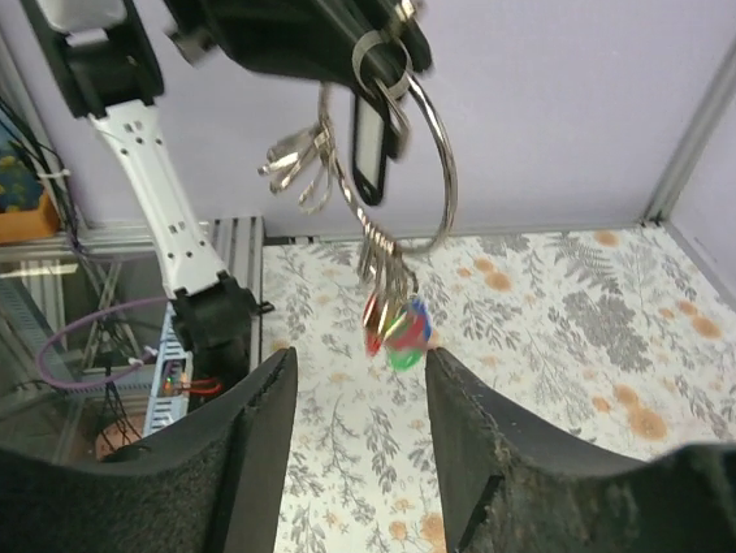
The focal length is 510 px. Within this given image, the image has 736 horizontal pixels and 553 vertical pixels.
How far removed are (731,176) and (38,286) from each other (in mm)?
1076

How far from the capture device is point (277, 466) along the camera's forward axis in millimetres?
118

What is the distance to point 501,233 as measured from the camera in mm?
898

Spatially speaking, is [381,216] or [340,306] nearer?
[340,306]

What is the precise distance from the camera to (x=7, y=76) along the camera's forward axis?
64.9 centimetres

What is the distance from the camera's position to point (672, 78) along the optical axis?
31.01 inches

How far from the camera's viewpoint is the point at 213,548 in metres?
0.070

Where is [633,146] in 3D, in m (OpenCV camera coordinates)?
(0.449, -0.219, 0.864)

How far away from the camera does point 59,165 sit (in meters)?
0.745

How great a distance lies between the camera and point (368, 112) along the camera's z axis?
0.175 metres

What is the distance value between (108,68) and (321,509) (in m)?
0.479

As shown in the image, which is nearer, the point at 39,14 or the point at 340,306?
the point at 39,14

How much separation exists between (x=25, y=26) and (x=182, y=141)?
0.738 ft

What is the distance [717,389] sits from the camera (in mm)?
656

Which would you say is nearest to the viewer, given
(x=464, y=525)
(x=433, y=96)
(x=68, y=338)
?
(x=464, y=525)

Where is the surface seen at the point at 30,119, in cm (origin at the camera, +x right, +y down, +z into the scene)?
(-46.0, -21.5, 69.2)

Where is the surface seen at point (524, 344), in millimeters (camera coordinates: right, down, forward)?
(215, 93, 698)

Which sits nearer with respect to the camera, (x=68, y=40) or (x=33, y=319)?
(x=68, y=40)

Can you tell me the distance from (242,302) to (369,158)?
39.9cm

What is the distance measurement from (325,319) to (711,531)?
0.687 meters

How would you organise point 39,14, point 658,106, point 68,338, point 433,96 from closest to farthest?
1. point 39,14
2. point 68,338
3. point 433,96
4. point 658,106

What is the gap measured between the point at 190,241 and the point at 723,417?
67.0 centimetres

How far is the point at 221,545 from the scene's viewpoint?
0.074 meters
